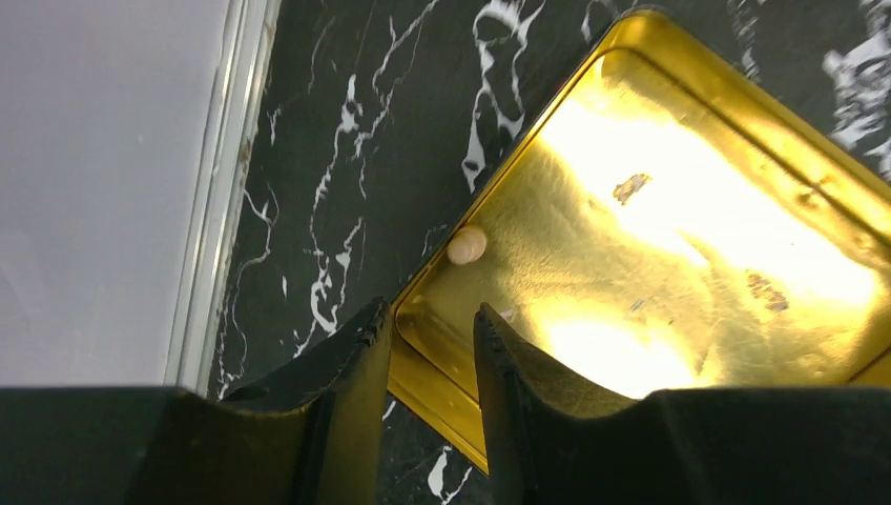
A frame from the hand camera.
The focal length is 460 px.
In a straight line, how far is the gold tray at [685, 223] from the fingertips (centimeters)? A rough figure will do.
12

